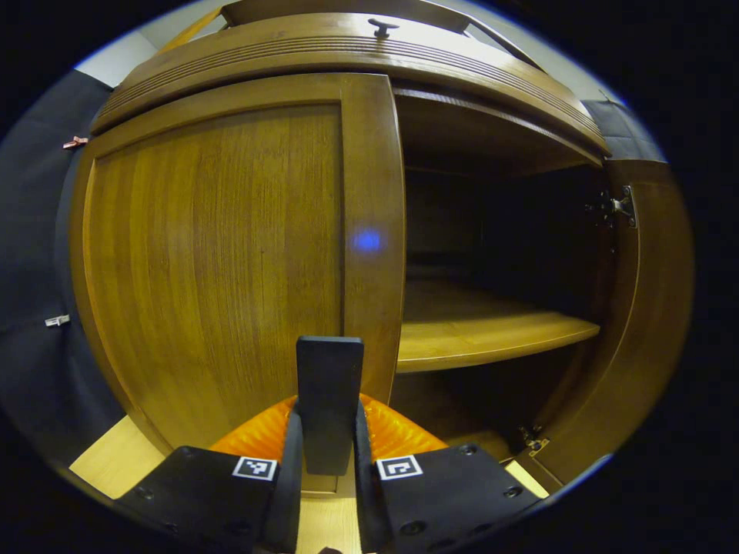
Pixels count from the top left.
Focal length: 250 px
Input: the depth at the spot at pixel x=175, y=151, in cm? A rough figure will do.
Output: 10 cm
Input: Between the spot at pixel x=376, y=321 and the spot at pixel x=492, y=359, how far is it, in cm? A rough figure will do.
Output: 12 cm
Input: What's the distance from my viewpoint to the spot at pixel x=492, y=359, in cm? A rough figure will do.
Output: 18 cm
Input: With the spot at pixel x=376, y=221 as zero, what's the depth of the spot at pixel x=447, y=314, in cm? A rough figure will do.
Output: 14 cm
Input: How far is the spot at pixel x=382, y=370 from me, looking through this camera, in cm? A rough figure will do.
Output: 14 cm
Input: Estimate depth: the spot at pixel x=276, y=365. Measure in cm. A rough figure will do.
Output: 14 cm
